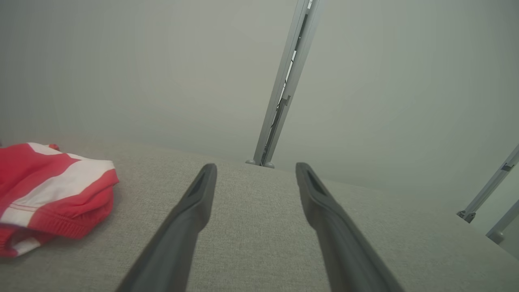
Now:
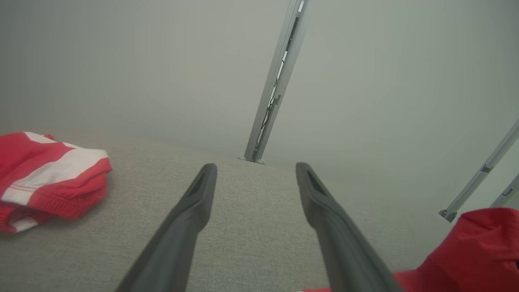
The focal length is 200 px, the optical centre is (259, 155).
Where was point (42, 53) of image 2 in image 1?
[48, 60]
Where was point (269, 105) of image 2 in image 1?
[278, 106]
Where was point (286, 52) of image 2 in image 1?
[295, 51]
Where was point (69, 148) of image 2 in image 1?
[73, 160]
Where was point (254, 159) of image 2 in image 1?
[263, 162]
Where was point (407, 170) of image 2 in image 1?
[423, 170]
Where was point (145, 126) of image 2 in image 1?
[153, 131]
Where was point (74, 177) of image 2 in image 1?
[78, 193]
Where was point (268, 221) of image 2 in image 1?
[285, 233]
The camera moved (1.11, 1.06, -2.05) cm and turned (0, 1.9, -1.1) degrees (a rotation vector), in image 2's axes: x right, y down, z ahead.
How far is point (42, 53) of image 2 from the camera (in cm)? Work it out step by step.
Match in image 1: (48, 60)
Lens distortion: too large to triangulate
Estimated depth ≈ 56.7 cm
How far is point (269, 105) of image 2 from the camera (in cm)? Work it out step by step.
Match in image 1: (278, 106)
Lens distortion: small
Corrected for the turn = (278, 106) rotated by (0, -1.9, 1.1) degrees = (272, 106)
Shift in x = 272 − 269 = 3 px, too small to triangulate
Estimated depth ≈ 70.9 cm
